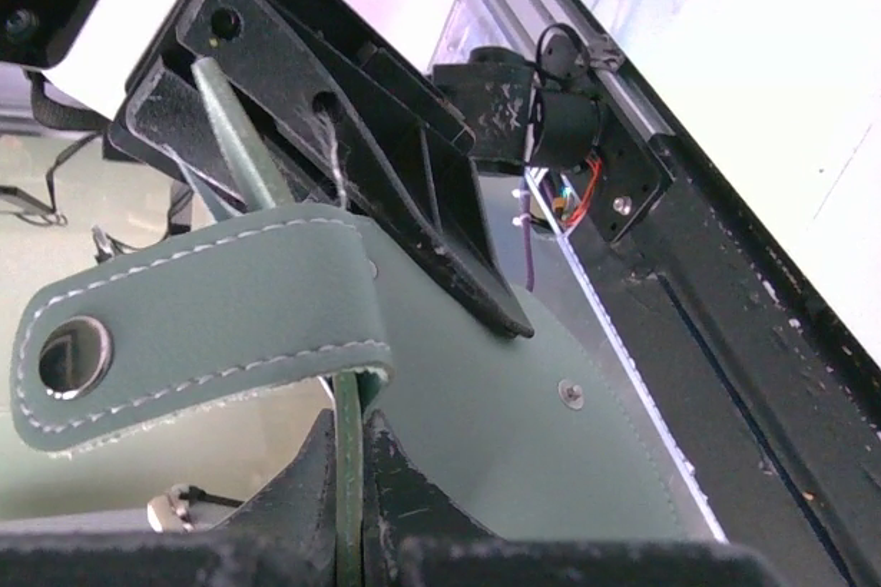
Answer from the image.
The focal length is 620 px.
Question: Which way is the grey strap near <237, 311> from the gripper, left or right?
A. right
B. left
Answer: B

